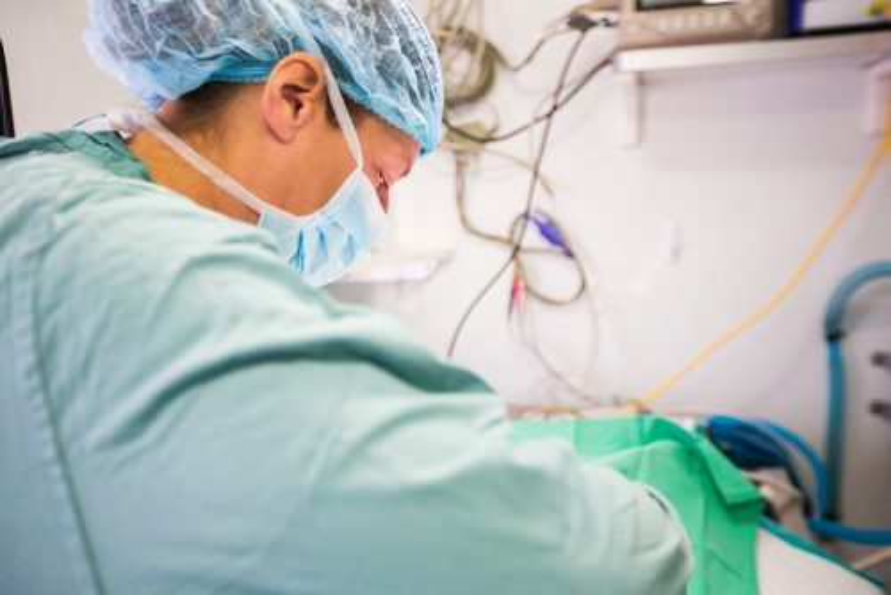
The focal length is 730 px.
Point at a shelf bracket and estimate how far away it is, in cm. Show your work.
Pixel: (631, 109)
Opposite edges: (631, 73), (631, 146)
Size in pixels = 146 - 73 = 73 px
True size: about 10.0 cm
Distance from the camera = focal length * true size / size in pixels = 730 * 10.0 / 73 = 100.0 cm
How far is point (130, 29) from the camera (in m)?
0.572
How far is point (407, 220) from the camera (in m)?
1.135
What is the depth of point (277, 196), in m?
0.583
